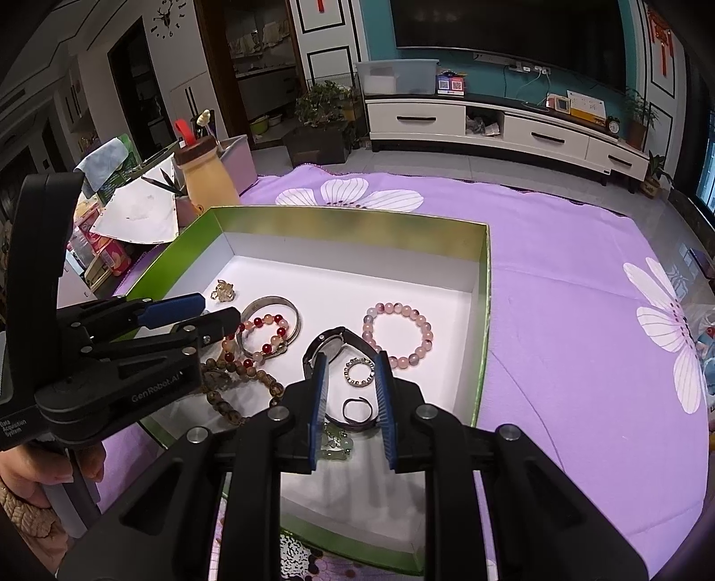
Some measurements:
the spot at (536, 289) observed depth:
21.9 centimetres
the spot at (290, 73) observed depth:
279.3 centimetres
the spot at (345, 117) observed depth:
161.2 centimetres
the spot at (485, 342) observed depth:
11.5 centimetres
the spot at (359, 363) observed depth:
19.8 centimetres
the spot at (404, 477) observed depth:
13.8 centimetres
